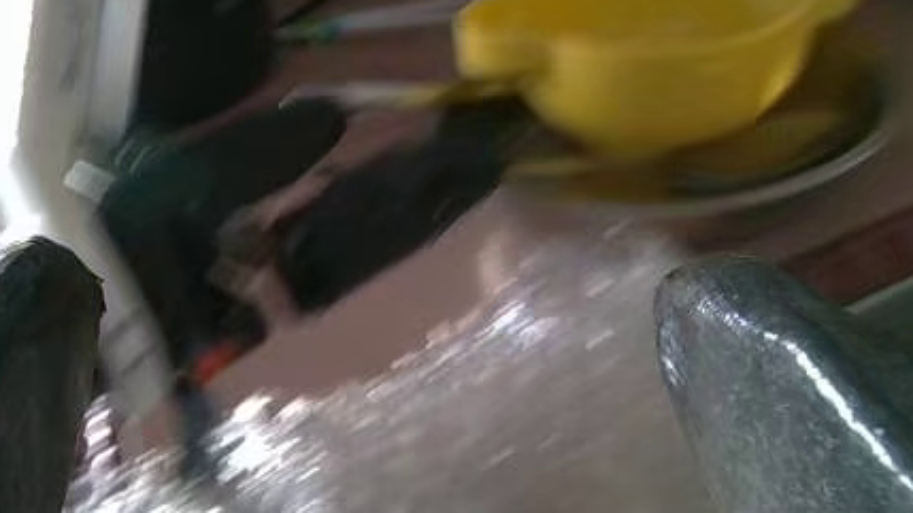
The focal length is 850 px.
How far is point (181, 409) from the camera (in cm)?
26.2
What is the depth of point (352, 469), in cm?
21.0
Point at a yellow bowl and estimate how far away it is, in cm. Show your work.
Pixel: (641, 62)
Edge pixels: (480, 78), (856, 3)
Size in pixels = sqrt((856 - 480)^2 + (78 - 3)^2) = 383 px
Real size ≈ 13.1 cm
Distance = focal length * real size / size in pixels = 850 * 13.1 / 383 = 29.1 cm
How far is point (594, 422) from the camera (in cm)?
19.3
